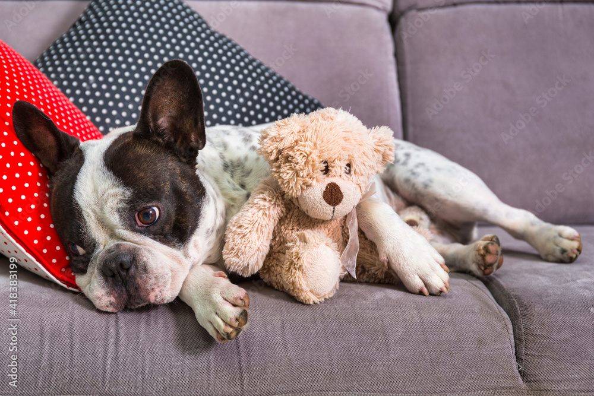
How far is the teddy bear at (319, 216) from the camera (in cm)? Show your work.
Endpoints: (312, 111), (311, 303)
True span ≈ 19.1 cm
Apparent span = √((312 - 311)² + (303 - 111)²) = 192 px
Focal length ≈ 740 px
Depth = focal length · true span / apparent span = 740 · 19.1 / 192 = 73.6 cm
